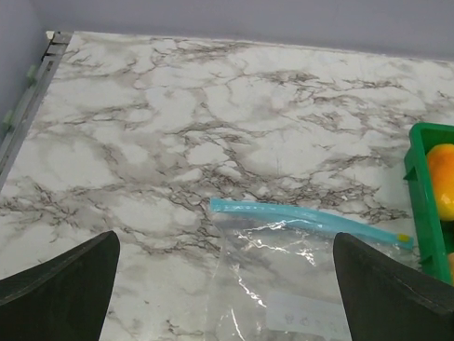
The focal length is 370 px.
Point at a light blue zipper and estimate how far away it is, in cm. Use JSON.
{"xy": [301, 218], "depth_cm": 42.5}
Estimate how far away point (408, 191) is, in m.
0.511
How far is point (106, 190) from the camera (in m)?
0.488
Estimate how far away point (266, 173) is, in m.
0.515
